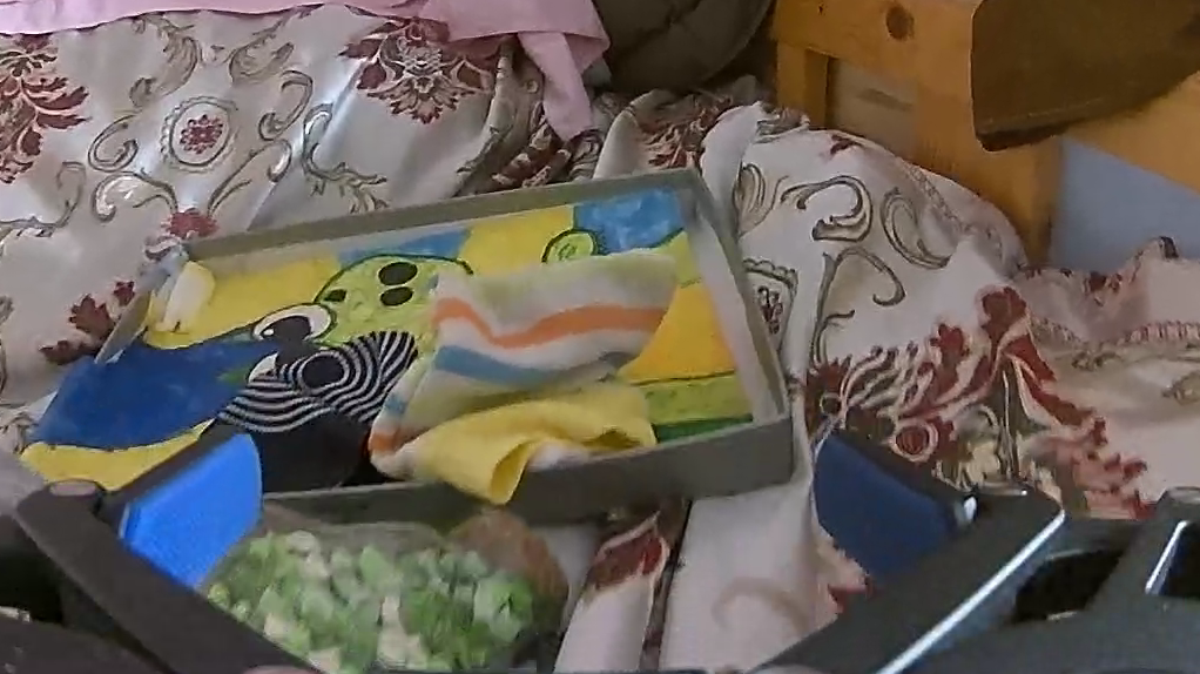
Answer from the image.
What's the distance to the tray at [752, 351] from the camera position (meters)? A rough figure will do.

0.39m

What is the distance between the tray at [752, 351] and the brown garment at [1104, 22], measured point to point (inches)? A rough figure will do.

9in

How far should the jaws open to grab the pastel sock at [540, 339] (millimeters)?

53mm

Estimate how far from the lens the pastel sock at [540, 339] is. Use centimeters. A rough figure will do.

35cm

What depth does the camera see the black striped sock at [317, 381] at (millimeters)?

405mm

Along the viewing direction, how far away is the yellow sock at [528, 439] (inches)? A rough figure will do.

13in

